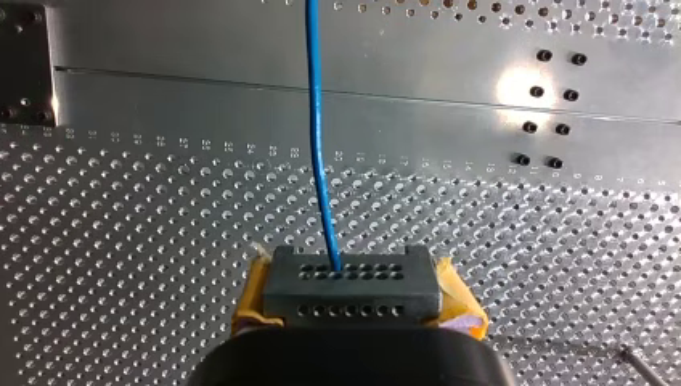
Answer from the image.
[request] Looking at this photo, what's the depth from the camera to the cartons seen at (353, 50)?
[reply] No cartons in this image.
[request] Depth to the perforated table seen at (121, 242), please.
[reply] About 18.3 inches.
